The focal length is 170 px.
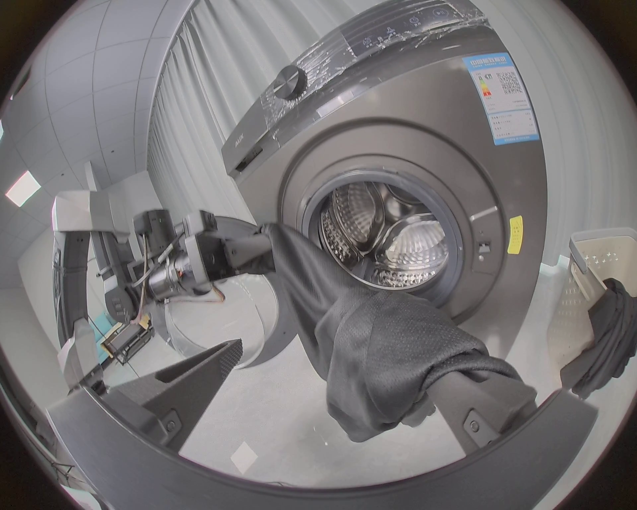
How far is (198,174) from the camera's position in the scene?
1.48m

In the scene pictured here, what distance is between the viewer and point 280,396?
1.899 feet

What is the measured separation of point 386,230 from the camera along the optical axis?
0.59 meters

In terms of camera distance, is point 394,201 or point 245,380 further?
point 245,380

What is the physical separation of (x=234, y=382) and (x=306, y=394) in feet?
1.42

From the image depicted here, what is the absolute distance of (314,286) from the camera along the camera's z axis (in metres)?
0.17

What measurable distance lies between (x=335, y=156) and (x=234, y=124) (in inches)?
44.36

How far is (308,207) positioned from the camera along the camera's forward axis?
0.35 m

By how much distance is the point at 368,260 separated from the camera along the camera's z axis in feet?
2.16

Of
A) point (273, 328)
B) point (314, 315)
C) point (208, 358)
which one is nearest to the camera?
point (208, 358)

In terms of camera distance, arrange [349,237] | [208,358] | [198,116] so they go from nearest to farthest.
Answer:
[208,358], [349,237], [198,116]

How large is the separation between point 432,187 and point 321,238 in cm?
30.3

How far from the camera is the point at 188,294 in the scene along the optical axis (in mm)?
178

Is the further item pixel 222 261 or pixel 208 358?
pixel 222 261

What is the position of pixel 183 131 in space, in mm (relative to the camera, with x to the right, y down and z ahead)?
(-1404, -1276, 1254)

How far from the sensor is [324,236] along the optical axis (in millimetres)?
471

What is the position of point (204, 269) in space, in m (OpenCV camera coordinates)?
(-0.108, 0.014, 0.143)

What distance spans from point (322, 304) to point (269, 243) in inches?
3.38

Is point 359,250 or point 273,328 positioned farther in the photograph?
point 359,250

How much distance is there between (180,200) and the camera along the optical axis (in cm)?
214.7

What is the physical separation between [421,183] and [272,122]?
27.5 centimetres

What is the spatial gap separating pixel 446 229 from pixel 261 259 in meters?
0.26

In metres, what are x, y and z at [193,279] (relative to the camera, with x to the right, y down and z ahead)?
(-0.144, 0.029, 0.170)
